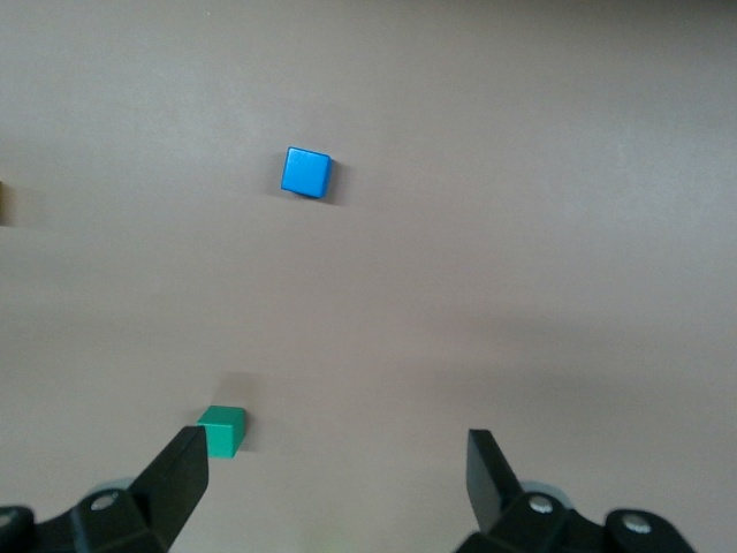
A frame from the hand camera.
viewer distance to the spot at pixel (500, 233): 579 mm
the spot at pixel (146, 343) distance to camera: 611 mm
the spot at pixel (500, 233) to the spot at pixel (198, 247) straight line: 395 mm
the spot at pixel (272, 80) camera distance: 547 mm
